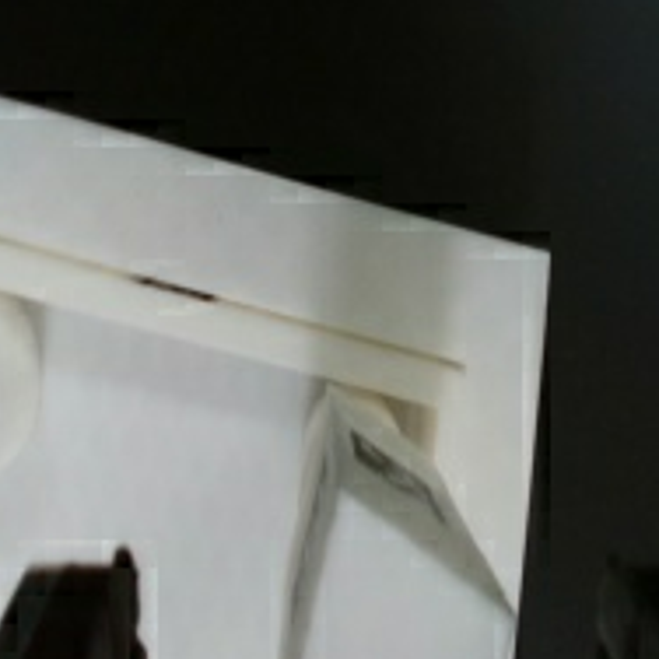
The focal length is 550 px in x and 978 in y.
I need to know: is the leg near column 383, row 503 nearer the camera than pixel column 467, row 338 is? Reply YES or NO. Answer: YES.
distance from camera to pixel column 478, row 478? Answer: 15.4 centimeters.
If I'm looking through this camera, how far away is pixel column 464, row 376? Answer: 15.4 centimeters.
